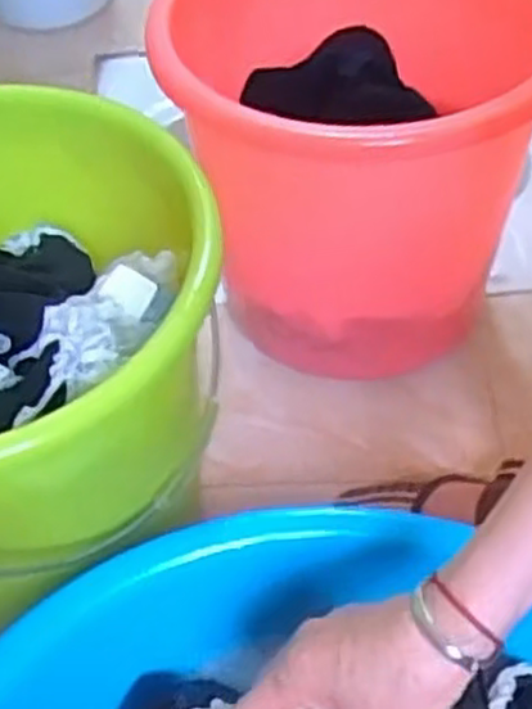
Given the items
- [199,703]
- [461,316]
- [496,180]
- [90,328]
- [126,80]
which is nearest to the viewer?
[90,328]

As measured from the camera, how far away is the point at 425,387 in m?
0.88

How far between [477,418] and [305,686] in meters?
0.44

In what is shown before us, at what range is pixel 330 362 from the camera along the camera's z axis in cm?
83.4

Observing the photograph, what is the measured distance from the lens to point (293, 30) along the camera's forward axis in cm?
86.0

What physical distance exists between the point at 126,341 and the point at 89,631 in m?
0.18

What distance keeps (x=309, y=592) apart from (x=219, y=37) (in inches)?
19.51

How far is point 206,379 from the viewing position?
64.2 centimetres

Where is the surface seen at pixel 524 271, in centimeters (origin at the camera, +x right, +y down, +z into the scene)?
(25.0, -7.9, 92.8)

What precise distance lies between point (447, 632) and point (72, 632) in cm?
25.3

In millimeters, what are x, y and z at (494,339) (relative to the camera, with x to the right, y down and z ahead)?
(221, -14, 929)

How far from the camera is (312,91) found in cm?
85.3

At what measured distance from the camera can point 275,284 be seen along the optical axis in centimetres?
75.9

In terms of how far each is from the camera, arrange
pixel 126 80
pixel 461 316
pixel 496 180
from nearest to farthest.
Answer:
1. pixel 496 180
2. pixel 461 316
3. pixel 126 80

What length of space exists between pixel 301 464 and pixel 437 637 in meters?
0.39

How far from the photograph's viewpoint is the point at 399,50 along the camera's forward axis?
900 millimetres

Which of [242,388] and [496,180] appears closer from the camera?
[496,180]

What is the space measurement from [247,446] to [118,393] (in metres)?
0.34

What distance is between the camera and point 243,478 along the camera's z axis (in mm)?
812

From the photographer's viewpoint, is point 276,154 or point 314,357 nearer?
point 276,154

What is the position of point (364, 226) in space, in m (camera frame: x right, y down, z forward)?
(0.070, -0.090, 0.681)

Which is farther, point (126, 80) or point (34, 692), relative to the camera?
point (126, 80)

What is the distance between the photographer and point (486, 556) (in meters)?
0.42
